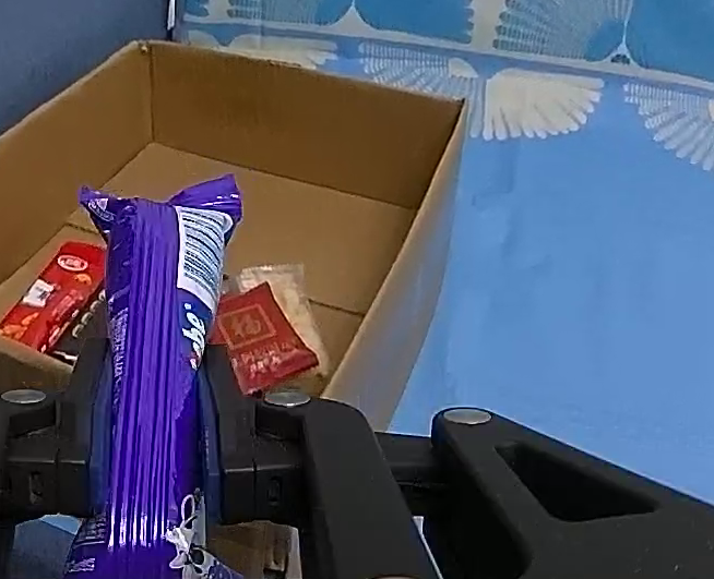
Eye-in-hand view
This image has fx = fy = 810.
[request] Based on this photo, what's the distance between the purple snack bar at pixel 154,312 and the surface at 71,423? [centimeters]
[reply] 3.4 cm
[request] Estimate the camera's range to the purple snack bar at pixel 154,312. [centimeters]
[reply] 13.2 cm
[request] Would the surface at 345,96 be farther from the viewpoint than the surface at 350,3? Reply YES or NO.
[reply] NO
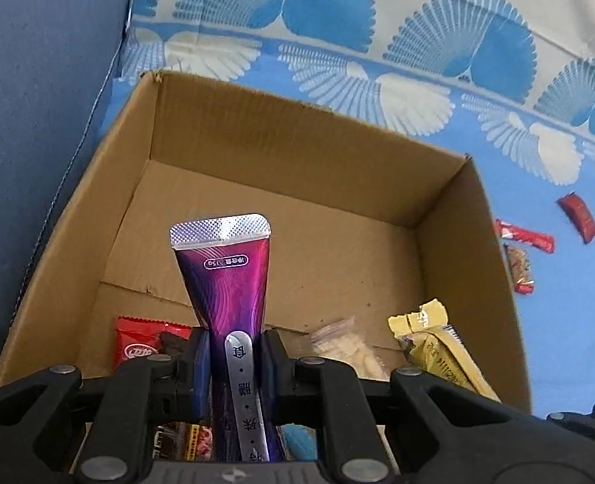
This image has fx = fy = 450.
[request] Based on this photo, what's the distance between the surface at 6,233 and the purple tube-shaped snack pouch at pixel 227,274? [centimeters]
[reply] 16.2 cm
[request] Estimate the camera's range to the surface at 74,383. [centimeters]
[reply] 8.3 cm
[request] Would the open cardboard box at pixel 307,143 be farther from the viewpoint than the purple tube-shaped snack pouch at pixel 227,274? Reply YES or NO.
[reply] YES
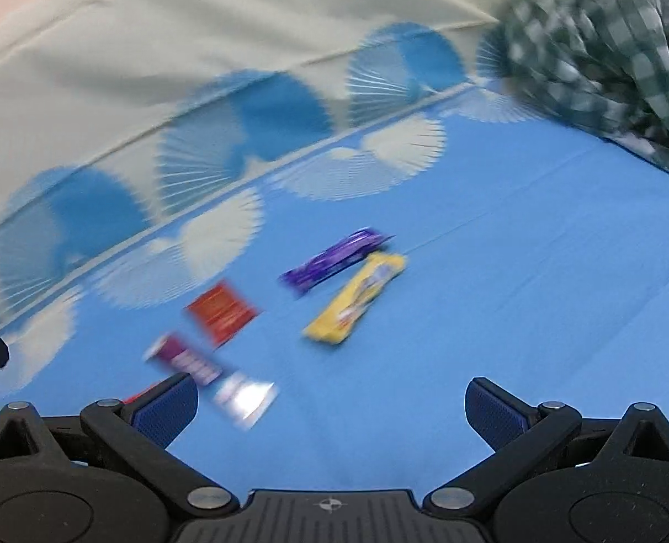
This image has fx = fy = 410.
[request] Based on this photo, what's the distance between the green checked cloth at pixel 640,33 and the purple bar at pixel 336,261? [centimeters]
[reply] 48.4 cm
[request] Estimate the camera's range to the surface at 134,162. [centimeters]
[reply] 51.3 cm
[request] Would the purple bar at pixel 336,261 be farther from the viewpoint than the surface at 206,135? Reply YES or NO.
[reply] NO
